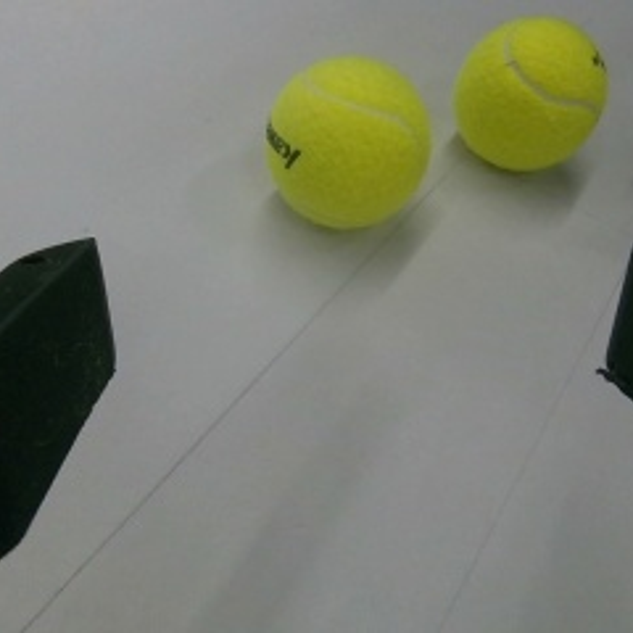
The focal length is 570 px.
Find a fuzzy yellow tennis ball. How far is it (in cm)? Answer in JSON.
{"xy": [349, 120], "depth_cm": 20.1}
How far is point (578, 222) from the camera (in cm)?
26.8
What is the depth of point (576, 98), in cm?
23.6
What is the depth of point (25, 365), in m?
0.073
